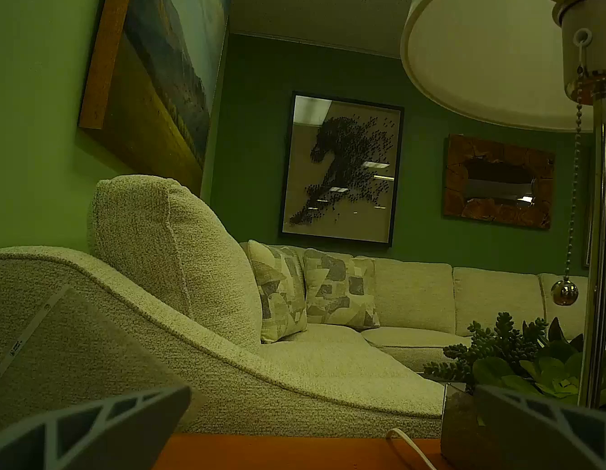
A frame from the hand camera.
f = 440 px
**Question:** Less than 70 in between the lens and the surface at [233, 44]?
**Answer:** No

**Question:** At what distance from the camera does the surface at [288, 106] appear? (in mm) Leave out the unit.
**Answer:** 2943

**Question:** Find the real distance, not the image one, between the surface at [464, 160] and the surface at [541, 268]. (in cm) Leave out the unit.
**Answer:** 98.1

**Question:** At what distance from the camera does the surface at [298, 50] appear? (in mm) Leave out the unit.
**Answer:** 2996

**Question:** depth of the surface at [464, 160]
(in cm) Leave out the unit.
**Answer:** 304.8

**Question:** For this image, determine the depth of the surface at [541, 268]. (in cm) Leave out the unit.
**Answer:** 306.9

